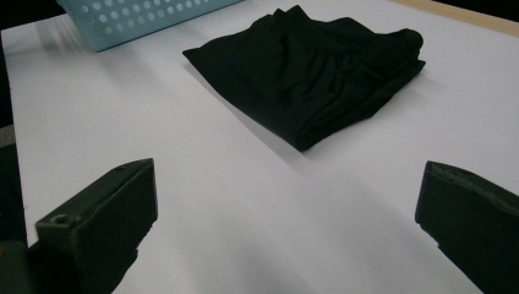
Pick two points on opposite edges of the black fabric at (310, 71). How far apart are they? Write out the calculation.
Physical size ≈ 17.0 cm
Edges: (235, 105), (406, 29)
Apparent size = √((406 − 235)² + (105 − 29)²) = 187 px
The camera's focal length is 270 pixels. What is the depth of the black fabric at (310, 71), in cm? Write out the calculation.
Depth = focal length × physical size / apparent size = 270 × 17.0 / 187 = 24.5 cm
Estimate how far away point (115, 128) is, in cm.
25.5
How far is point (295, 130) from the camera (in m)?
0.200
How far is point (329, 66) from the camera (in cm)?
24.6
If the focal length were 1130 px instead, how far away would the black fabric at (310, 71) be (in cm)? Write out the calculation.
Depth = focal length × physical size / apparent size = 1130 × 17.0 / 187 = 102.7 cm
